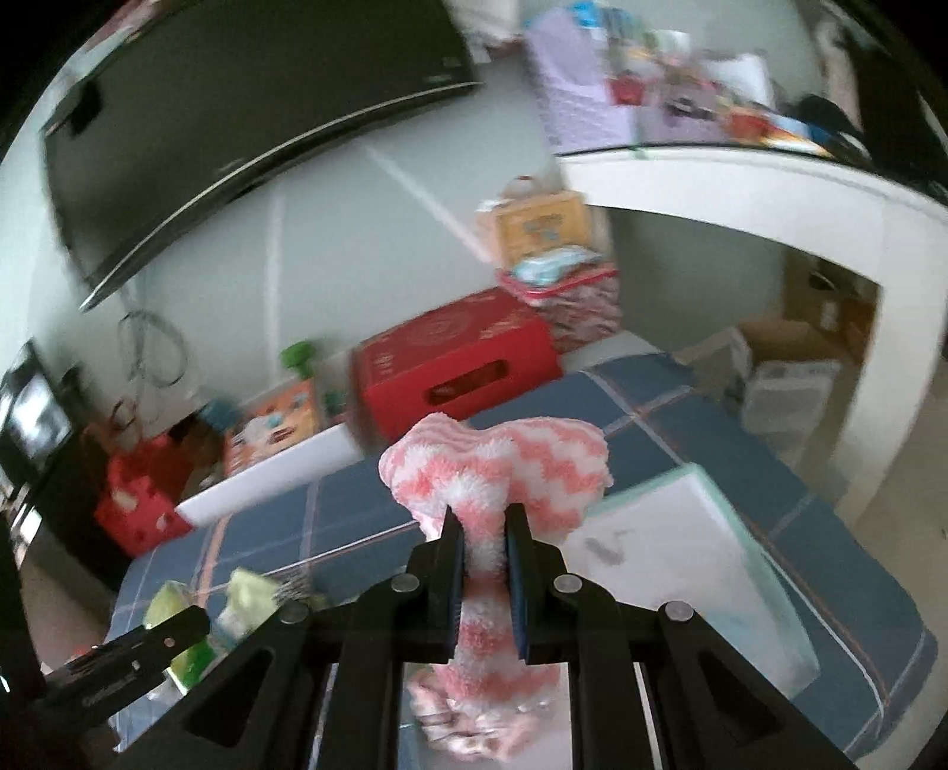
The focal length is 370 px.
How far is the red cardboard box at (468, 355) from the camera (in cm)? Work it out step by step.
Physical size ≈ 33.5 cm
Edge pixels: (362, 401), (545, 323)
Size in the image = √((545 - 362)² + (401 - 323)²) = 199 px
Distance = focal length × physical size / size in the image = 370 × 33.5 / 199 = 62.3 cm
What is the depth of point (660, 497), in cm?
30.8
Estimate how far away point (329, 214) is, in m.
0.61
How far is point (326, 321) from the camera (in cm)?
73.3
